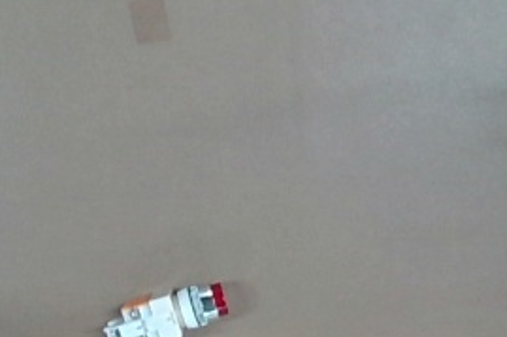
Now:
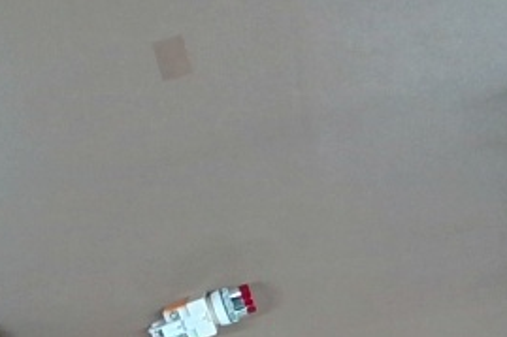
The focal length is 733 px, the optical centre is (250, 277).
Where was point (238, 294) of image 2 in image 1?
[209, 294]
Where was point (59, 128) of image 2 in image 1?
[14, 91]
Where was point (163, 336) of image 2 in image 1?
[119, 336]
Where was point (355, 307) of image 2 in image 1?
[340, 316]
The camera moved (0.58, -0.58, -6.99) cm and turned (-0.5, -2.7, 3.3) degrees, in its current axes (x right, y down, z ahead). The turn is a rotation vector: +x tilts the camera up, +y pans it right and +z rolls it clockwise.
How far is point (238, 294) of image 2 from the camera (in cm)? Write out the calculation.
In image 1: (209, 294)
Lens distortion: small
With the camera's turn undone = (209, 294) rotated by (0.5, 2.7, -3.3) degrees = (244, 289)
Shift in x = 244 - 238 = 6 px, too small to triangulate
Depth: about 56.2 cm
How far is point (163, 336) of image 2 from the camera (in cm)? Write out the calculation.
In image 1: (119, 336)
Lens distortion: small
With the camera's turn undone = (119, 336) rotated by (0.5, 2.7, -3.3) degrees = (158, 336)
Shift in x = 158 - 163 = -5 px, too small to triangulate
Depth: about 55.8 cm
